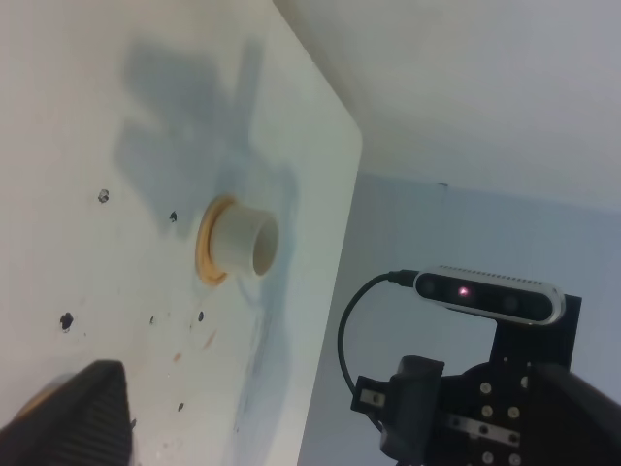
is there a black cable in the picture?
yes, there is
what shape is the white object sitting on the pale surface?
it's a short cylinder with a round end.
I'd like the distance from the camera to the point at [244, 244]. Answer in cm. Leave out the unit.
43.9
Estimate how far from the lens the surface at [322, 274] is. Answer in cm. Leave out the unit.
76.1
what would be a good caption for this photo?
a wrist camera's view of a pale tabletop with a small white cylinder and scattered dark specks on it.
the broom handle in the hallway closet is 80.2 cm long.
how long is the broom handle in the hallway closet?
the broom handle is 80.2 cm long.
